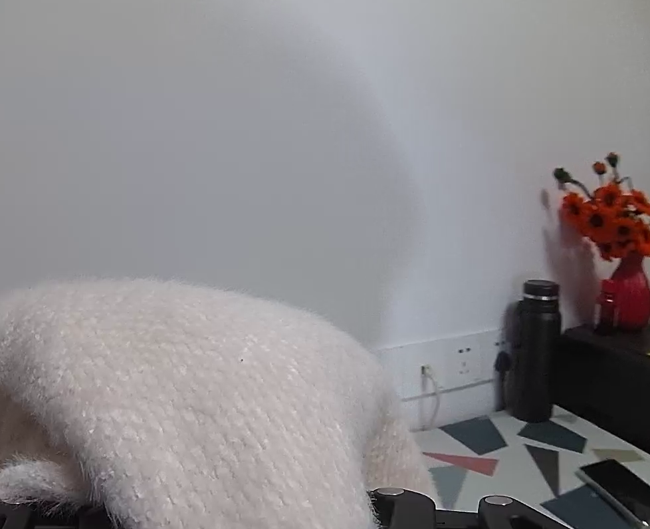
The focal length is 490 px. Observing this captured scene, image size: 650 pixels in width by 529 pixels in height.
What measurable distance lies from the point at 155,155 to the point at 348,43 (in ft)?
1.197

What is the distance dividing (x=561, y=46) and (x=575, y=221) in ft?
1.339

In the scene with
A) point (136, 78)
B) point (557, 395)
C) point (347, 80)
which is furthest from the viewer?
point (557, 395)

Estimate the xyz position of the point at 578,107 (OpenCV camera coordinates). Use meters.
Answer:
(0.561, -0.361, 0.956)

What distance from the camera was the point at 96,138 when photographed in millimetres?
651

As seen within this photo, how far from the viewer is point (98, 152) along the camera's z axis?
0.653 m

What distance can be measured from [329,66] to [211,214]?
310 mm

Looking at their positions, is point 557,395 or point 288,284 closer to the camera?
point 288,284

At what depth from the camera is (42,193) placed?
0.628 metres

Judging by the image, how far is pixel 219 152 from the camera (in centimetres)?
71.4

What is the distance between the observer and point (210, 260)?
28.28 inches

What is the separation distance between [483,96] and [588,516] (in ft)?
2.353

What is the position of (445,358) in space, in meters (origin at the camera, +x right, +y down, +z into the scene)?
(0.218, 0.161, 0.859)

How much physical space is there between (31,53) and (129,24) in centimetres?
15.5

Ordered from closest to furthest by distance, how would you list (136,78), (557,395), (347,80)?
(136,78), (347,80), (557,395)

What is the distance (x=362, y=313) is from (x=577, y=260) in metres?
0.521

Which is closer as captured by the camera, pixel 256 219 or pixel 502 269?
pixel 256 219

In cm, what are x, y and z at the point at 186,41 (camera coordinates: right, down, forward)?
(-19.7, -34.8, 68.6)

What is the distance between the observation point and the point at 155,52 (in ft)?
2.203

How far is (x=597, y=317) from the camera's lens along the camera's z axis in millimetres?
874

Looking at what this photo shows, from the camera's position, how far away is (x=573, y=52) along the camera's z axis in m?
0.952

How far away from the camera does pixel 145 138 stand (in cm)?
67.6

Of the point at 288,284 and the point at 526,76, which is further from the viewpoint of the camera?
the point at 526,76
